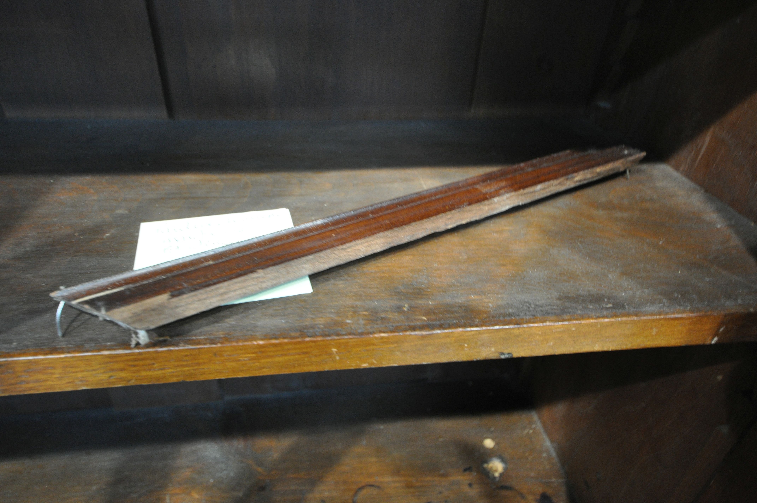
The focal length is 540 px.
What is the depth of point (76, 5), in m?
0.579
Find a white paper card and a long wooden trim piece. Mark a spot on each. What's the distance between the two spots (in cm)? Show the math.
White paper card: pixel (211, 238), depth ~ 45.5 cm
Long wooden trim piece: pixel (331, 242), depth ~ 43.2 cm
Difference across the image ~ 10.3 cm
Depth difference = 45.5 - 43.2 = 2.3 cm
Total distance = sqrt(difference across the image**2 + depth difference**2) = sqrt(10.3**2 + 2.3**2) = 10.6 cm
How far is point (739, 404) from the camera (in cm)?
48.0
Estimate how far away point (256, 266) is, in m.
0.397
